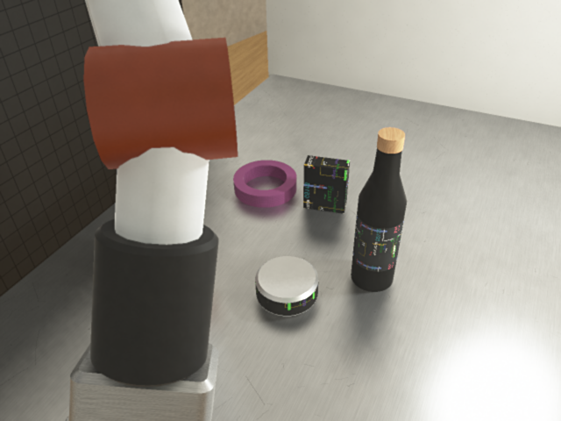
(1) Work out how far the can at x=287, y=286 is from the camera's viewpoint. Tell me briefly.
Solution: Estimated at 645 mm.
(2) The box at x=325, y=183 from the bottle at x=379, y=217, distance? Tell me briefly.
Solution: Best guess: 201 mm.
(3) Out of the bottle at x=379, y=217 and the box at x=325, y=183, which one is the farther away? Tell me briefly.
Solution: the box
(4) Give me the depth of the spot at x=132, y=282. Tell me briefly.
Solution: About 250 mm from the camera.
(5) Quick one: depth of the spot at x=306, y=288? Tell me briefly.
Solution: 641 mm.
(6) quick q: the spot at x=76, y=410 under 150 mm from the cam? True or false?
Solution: false
